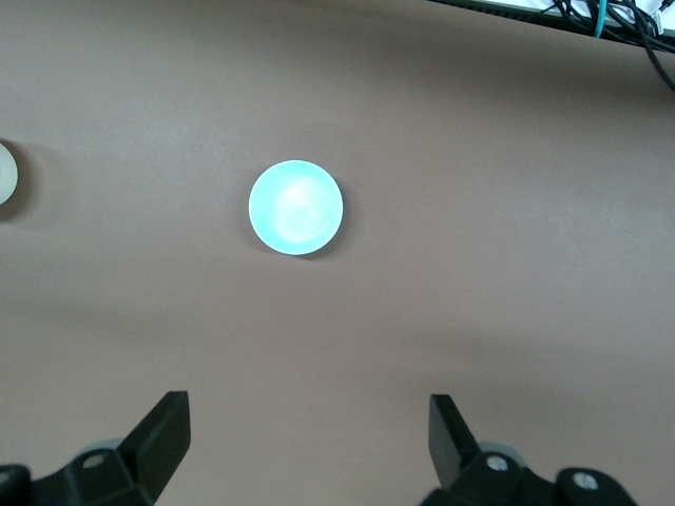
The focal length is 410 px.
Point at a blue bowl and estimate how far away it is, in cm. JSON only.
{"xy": [296, 208], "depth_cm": 55.8}
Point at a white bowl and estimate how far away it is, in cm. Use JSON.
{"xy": [6, 173], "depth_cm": 53.8}
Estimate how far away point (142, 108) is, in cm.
56.0
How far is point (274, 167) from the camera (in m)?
0.528
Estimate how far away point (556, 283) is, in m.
0.569
